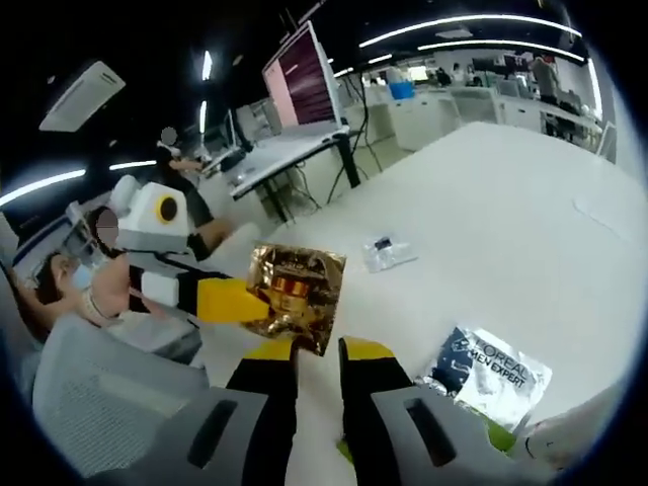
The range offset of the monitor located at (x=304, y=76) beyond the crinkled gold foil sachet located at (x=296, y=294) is 0.23 m.
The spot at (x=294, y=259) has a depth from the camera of 0.13 m.
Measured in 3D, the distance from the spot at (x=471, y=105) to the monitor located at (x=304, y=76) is 1.65 m.
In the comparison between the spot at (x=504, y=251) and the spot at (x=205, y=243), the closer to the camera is the spot at (x=504, y=251).
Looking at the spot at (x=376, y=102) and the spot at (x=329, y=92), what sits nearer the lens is the spot at (x=329, y=92).
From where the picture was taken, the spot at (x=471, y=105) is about 1.13 m away.
